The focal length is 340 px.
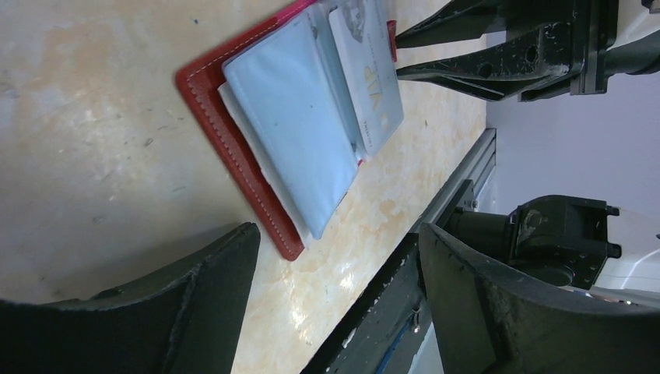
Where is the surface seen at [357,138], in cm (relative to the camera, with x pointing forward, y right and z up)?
(20.1, 1.3, 2.9)

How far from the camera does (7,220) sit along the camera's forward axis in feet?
0.278

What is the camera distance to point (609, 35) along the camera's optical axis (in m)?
0.144

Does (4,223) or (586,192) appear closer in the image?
(4,223)

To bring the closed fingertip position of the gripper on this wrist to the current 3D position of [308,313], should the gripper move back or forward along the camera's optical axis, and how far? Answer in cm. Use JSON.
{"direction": "forward", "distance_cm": 4.6}

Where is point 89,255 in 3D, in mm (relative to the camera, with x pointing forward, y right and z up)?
(101, -75, -21)

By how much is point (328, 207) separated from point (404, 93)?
5.67 inches

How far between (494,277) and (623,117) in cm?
61.3

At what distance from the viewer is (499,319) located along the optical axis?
7.5 centimetres

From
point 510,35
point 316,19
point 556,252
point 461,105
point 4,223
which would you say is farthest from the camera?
point 461,105

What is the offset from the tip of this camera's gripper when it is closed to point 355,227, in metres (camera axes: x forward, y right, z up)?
(0.083, 0.014, -0.008)

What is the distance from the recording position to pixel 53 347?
4.8 centimetres

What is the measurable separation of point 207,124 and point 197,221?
3.8cm

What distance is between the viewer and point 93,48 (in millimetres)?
97

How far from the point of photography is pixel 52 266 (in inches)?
3.68

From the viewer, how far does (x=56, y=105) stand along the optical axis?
91 mm

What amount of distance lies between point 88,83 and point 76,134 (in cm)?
1.5

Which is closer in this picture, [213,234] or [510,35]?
[213,234]

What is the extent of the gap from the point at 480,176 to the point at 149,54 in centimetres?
53.7

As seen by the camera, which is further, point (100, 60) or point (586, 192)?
point (586, 192)

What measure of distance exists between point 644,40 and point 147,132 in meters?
0.226

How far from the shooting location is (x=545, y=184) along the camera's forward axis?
626mm

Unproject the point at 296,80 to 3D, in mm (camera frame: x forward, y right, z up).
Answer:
(156, -18, 49)

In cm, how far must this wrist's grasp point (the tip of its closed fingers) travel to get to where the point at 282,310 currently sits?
6.0

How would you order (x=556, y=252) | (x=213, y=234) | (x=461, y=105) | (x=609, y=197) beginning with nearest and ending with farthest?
(x=213, y=234), (x=556, y=252), (x=461, y=105), (x=609, y=197)

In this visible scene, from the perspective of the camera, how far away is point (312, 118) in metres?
0.166

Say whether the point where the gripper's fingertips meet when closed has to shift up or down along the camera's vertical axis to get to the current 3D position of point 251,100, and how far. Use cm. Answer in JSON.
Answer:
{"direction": "up", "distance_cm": 5.3}
